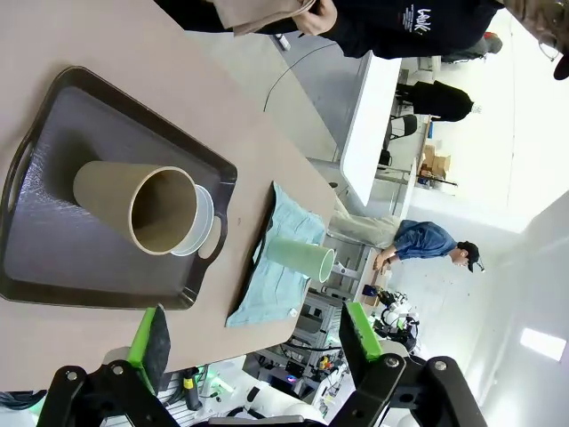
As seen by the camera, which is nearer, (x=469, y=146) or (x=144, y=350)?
(x=144, y=350)

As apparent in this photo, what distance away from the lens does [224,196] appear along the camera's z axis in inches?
24.04

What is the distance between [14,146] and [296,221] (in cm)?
74.2

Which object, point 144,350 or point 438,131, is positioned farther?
point 438,131

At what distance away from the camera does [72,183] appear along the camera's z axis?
0.355m

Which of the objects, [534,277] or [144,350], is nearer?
[144,350]

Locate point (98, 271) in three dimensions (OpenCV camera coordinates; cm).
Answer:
(-26.3, 7.5, 41.9)

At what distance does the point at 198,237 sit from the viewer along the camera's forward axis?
0.517 m

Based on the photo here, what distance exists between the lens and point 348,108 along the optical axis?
342.7 centimetres

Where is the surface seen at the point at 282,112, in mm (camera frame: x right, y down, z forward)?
(33, -828, 2384)

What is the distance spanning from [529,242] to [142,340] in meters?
4.923

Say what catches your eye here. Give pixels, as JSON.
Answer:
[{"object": "tan cup", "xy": [138, 203]}]

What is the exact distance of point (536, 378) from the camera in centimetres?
240.8

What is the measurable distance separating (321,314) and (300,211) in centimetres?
234.5

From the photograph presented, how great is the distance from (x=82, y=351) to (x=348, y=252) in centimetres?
428.2

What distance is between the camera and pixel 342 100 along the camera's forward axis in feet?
10.922

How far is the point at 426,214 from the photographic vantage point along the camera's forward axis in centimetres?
462.2

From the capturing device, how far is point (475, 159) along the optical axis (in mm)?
4159
